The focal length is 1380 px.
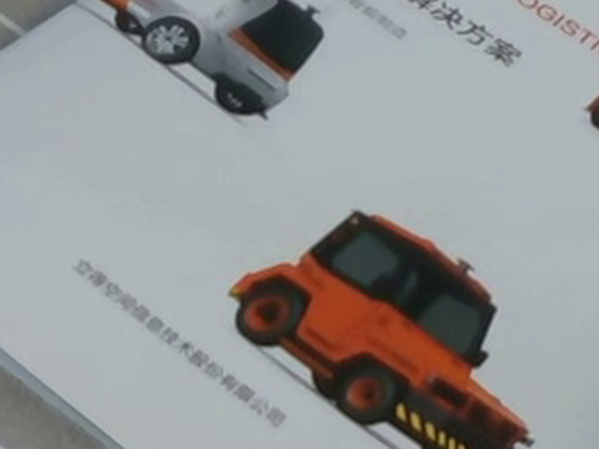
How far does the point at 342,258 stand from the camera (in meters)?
0.399

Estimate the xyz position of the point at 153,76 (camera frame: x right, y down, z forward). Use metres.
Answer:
(-0.045, -0.045, 0.431)

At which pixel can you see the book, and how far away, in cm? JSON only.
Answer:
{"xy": [370, 201], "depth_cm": 41.5}

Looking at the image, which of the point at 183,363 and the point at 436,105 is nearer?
the point at 183,363

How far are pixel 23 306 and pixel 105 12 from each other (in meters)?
0.117

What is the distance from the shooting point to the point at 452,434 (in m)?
0.366

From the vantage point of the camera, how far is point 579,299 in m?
0.404

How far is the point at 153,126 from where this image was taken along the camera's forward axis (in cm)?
41.8

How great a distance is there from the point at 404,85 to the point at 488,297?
3.36 inches

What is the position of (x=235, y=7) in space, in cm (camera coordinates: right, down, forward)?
(-2.1, -7.0, 45.7)

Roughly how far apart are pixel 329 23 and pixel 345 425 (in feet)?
0.506

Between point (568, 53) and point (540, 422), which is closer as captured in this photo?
point (540, 422)

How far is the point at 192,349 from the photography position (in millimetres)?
370

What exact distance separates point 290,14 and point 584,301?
137 millimetres

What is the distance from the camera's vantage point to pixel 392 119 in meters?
0.439

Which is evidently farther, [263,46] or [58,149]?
[263,46]

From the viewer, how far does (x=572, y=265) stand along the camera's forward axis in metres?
0.412

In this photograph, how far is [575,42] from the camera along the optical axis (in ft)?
1.570
